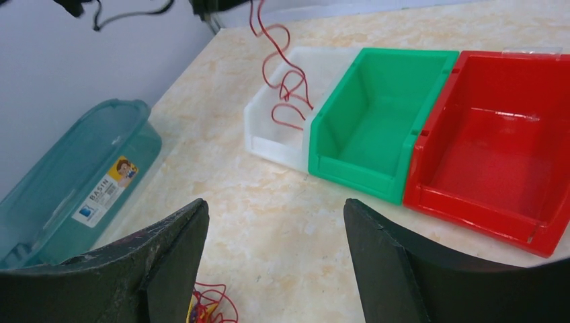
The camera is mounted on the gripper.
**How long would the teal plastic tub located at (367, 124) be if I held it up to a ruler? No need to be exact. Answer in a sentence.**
I'd guess 18 centimetres.

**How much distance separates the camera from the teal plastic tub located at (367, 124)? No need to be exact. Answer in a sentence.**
The camera is 41 centimetres from the teal plastic tub located at (367, 124).

